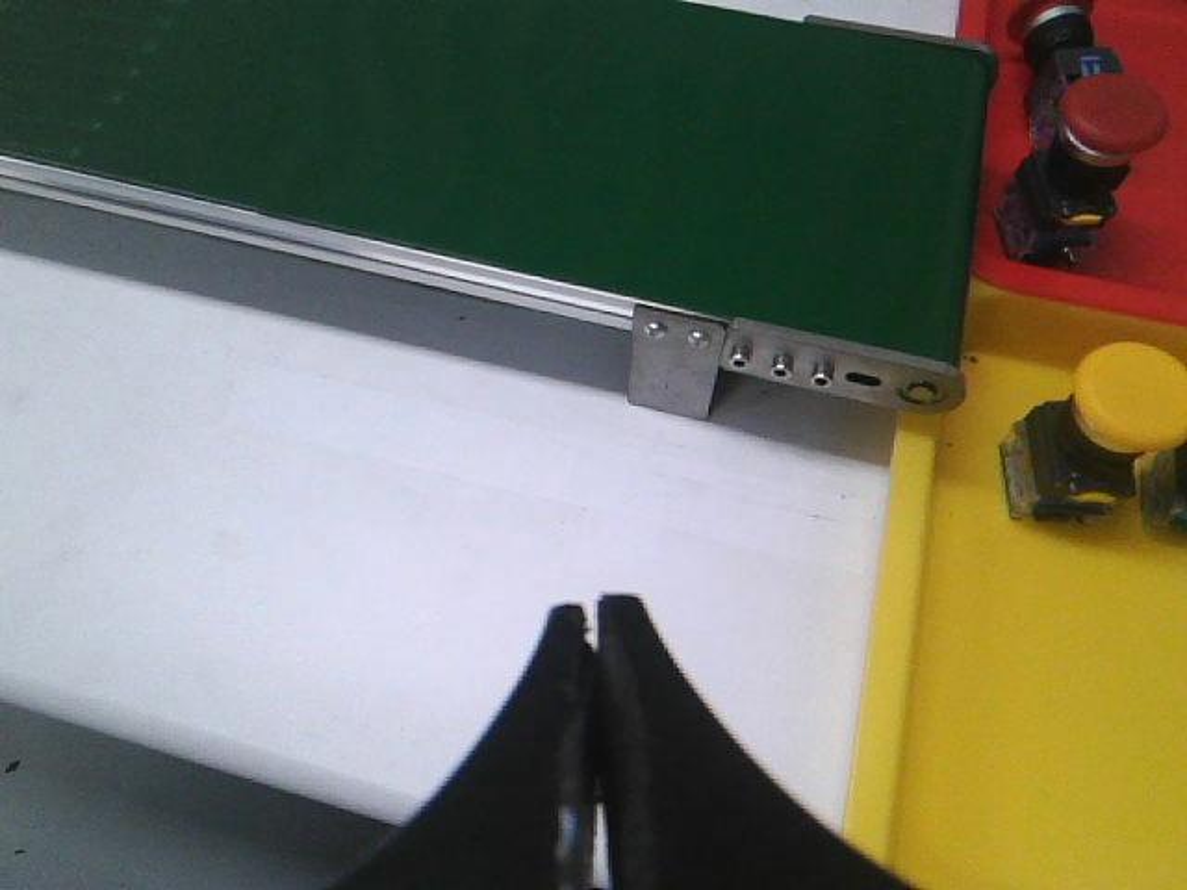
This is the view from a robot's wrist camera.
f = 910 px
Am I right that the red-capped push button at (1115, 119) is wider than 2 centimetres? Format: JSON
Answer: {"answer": true}
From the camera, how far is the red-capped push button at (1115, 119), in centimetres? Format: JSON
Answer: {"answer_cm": 34.0}
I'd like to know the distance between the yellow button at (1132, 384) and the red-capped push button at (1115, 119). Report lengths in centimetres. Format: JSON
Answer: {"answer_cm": 11.6}
